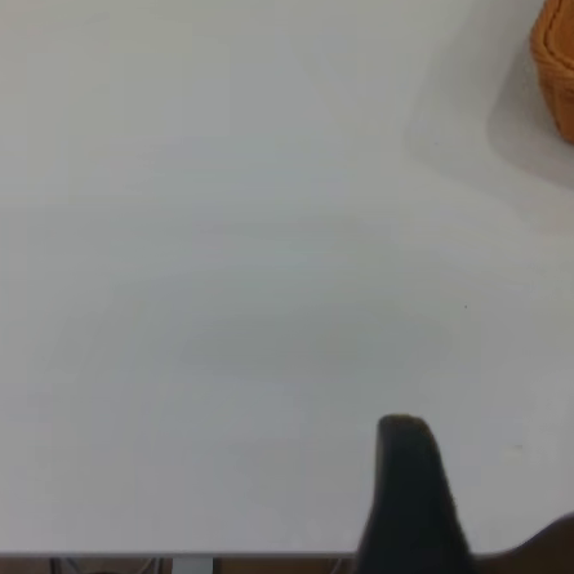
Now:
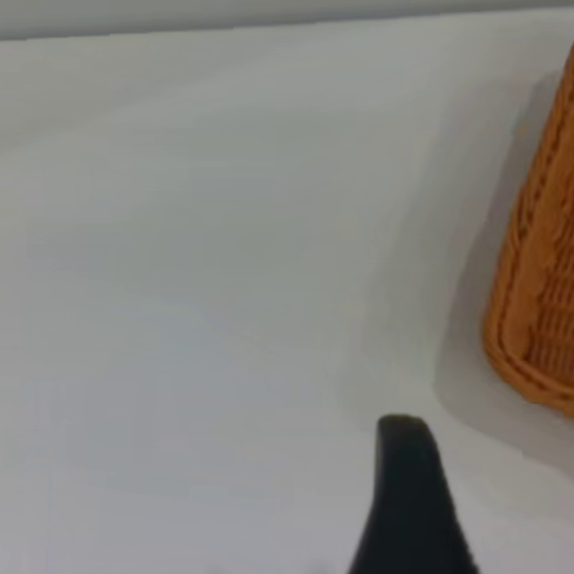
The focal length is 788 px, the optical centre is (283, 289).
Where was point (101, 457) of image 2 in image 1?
[193, 172]
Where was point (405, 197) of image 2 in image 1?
out of view
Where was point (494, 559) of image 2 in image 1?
[535, 265]
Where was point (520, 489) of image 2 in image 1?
[563, 215]
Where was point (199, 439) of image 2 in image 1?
[278, 164]
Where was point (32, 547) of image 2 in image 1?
[133, 232]
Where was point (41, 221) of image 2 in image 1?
out of view
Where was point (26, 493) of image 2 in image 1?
[129, 193]
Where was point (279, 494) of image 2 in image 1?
[345, 208]
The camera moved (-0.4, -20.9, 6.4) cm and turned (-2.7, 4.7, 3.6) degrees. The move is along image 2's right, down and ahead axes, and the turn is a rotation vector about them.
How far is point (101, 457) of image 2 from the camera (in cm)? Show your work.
In image 1: (193, 172)
Lens distortion: small
Corrected for the turn = (193, 172) rotated by (2.7, -4.7, -3.6) degrees = (117, 140)
Disparity in y = 140 - 457 = -317 px
Pixels from centre = 140 - 289 = -149 px
Depth = (focal length * move down - pixels from centre * move ahead) / disparity = (788 * (-20.9) - (-149) * 6.4) / (-317) = (-16469.2 - (-953.6)) / (-317) = -15515.6 / (-317) = 48.9 cm
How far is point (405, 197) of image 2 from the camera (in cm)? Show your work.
In image 1: out of view, so can't triangulate
Depth by eye ≈ 57.4 cm
